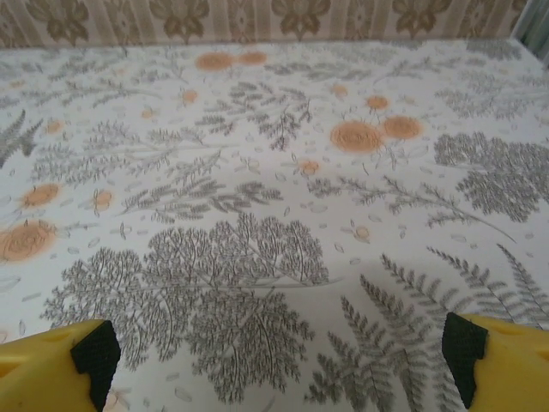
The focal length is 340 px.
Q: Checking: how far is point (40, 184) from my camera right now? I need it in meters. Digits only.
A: 0.238
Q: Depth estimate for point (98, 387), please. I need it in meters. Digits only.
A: 0.085
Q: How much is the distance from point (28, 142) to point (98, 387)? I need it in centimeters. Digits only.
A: 26.0
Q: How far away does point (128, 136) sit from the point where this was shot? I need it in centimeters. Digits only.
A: 27.3
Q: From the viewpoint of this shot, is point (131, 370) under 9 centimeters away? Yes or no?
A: No.
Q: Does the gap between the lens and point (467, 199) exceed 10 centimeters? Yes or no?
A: Yes.
